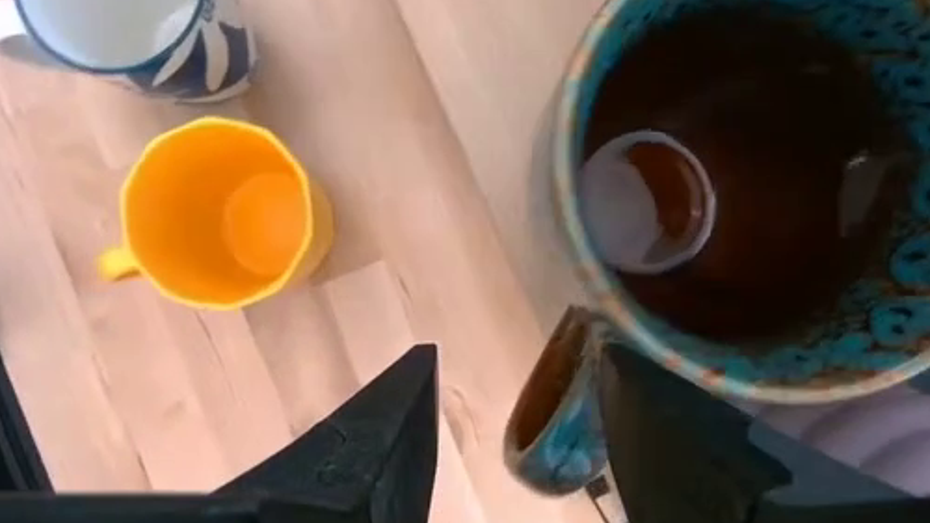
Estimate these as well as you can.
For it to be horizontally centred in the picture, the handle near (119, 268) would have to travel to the right.
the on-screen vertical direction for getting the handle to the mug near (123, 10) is up
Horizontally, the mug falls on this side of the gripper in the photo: left
